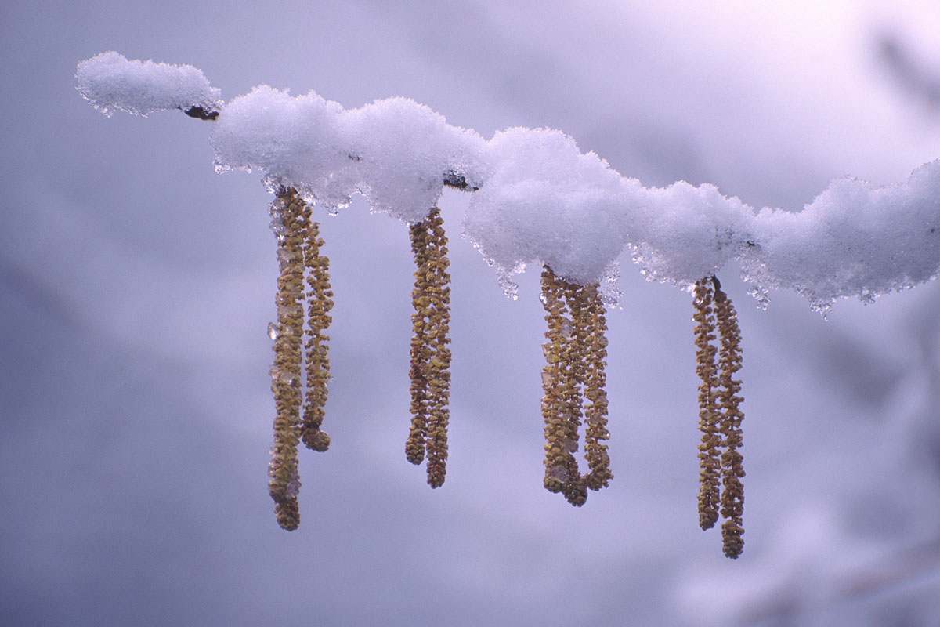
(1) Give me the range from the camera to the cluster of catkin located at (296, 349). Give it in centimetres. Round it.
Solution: Depth: 21 centimetres.
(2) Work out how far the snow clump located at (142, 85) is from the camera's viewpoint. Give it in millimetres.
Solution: Approximately 215 millimetres.
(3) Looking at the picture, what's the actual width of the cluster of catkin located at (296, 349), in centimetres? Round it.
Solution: Looks like 1 centimetre.
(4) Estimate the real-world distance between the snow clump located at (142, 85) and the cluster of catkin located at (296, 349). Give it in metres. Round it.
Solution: Looks like 0.07 metres.
